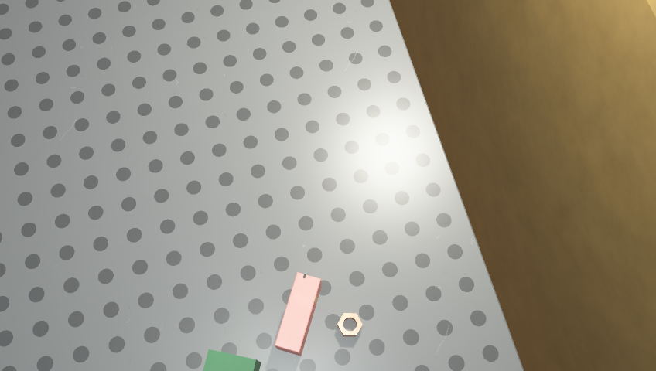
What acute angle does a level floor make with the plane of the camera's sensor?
19°
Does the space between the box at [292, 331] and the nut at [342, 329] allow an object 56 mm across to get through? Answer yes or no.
No
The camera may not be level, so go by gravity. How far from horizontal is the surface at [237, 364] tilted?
0°
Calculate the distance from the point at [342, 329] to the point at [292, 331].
69 mm
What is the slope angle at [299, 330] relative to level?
0°
